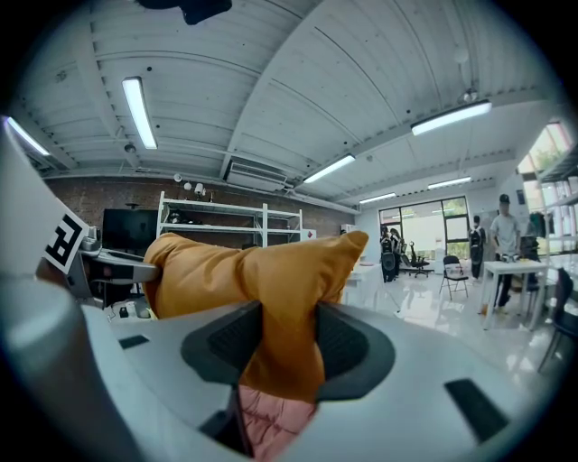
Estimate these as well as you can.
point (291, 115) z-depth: 154.8 cm
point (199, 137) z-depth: 174.5 cm
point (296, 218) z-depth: 355.5 cm
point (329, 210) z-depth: 489.7 cm
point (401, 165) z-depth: 252.2 cm
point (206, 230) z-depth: 260.5 cm
